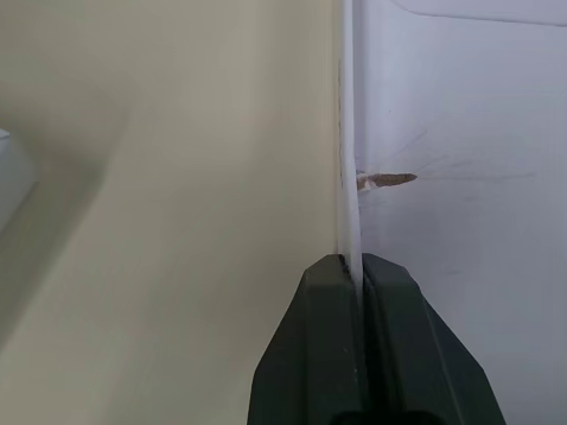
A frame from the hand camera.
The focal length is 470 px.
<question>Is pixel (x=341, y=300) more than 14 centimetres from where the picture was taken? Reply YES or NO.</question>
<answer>NO</answer>
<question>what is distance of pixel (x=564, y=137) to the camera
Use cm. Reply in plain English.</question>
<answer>The depth of pixel (x=564, y=137) is 10.9 centimetres.</answer>
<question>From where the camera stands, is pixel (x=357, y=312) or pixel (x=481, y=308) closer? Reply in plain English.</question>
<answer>Out of pixel (x=357, y=312) and pixel (x=481, y=308), closest to the camera is pixel (x=357, y=312).</answer>
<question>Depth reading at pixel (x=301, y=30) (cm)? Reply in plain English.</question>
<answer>The image puts pixel (x=301, y=30) at a depth of 11.6 centimetres.</answer>
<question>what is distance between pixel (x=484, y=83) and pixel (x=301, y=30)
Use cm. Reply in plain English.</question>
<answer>distance from pixel (x=484, y=83) to pixel (x=301, y=30) is roughly 4.6 centimetres</answer>
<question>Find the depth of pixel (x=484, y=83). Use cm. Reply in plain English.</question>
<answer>The distance between the lens and pixel (x=484, y=83) is 11.0 centimetres.</answer>
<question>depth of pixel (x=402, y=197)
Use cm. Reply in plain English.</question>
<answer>The range from the camera to pixel (x=402, y=197) is 10.1 centimetres.</answer>
